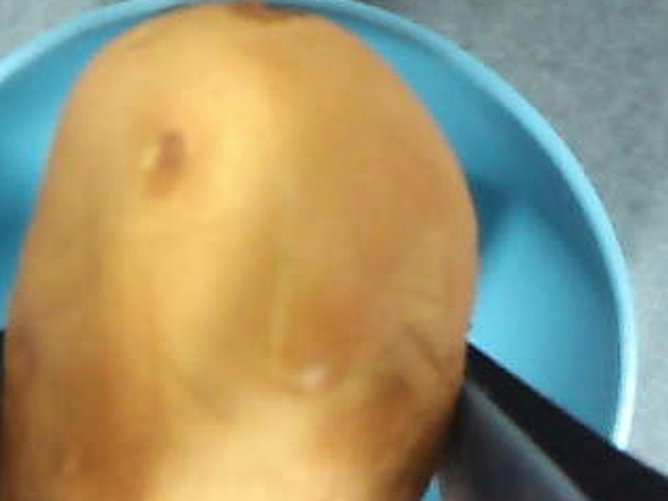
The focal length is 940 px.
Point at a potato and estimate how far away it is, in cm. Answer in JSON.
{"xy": [246, 284], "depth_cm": 9.1}
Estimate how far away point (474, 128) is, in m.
0.152
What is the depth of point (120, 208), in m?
0.097
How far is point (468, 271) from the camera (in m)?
0.108
